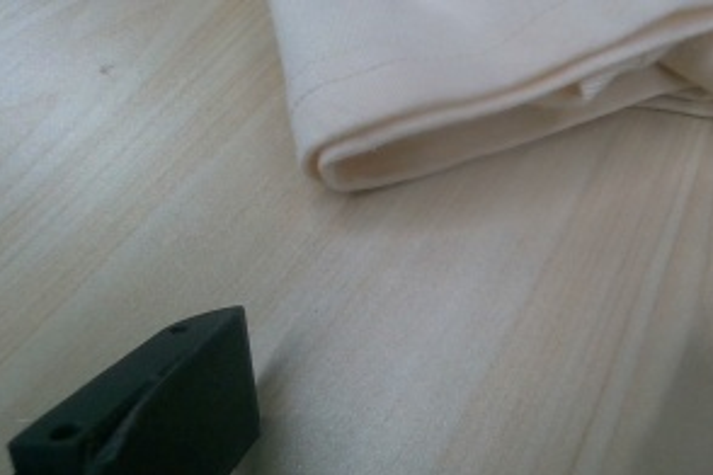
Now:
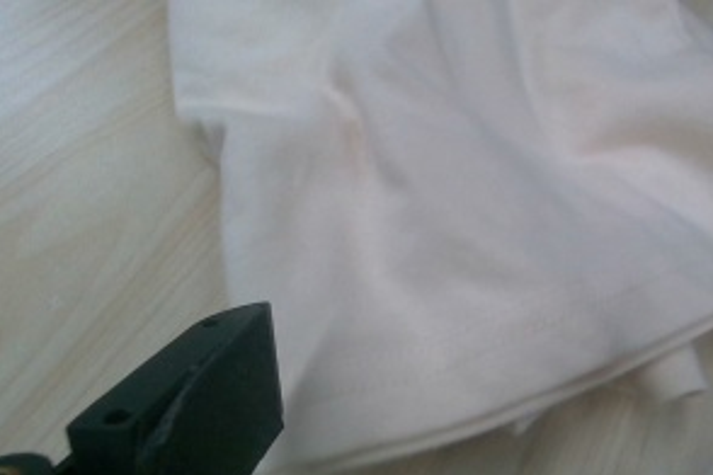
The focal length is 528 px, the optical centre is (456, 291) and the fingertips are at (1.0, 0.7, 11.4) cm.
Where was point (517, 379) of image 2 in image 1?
[580, 31]
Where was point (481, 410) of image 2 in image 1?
[544, 65]
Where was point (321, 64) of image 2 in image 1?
out of view
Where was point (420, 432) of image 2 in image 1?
[480, 92]
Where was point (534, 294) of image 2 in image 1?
out of view
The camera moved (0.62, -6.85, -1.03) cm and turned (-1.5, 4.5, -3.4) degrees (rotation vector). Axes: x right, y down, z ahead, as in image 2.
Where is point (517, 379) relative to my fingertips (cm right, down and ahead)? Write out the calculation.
Same point in image 1: (580, 31)
Lens distortion: small
With the camera's turn undone = (580, 31) rotated by (1.5, -4.5, 3.4) degrees = (554, 25)
Shift in y = 25 - 379 = -354 px
Pixels from centre = 25 - 291 = -266 px
Depth = (focal length × move down - pixels from centre × move ahead) / shift = (528 × (-6.85) - (-266) × (-1.03)) / (-354) = (-3616.8 - 273.98) / (-354) = -3890.78 / (-354) = 11.0 cm
Right of the camera = (x - centre x) × depth / focal length = (517 - 456) × 11.0 / 528 = 1.3 cm
Down from the camera = (y - centre y) × depth / focal length = (379 - 291) × 11.0 / 528 = 1.8 cm
From the fingertips = (right, down, depth) - fingertips = (1.3, 1.8, 11.0) - (1.0, 0.7, 11.4) = (0.3, 1.1, -0.4) cm
Between the fingers? yes
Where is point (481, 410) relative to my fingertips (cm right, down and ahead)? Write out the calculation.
Same point in image 1: (544, 65)
Lens distortion: small
With the camera's turn undone = (544, 65) rotated by (1.5, -4.5, 3.4) degrees = (516, 55)
Shift in y = 55 - 410 = -355 px
Pixels from centre = 55 - 291 = -236 px
Depth = (focal length × move down - pixels from centre × move ahead) / shift = (528 × (-6.85) - (-236) × (-1.03)) / (-355) = (-3616.8 - 243.08) / (-355) = -3859.88 / (-355) = 10.9 cm
Right of the camera = (x - centre x) × depth / focal length = (481 - 456) × 10.9 / 528 = 0.5 cm
Down from the camera = (y - centre y) × depth / focal length = (410 - 291) × 10.9 / 528 = 2.5 cm
From the fingertips = (right, down, depth) - fingertips = (0.5, 2.5, 10.9) - (1.0, 0.7, 11.4) = (-0.5, 1.8, -0.5) cm
Between the fingers? maybe
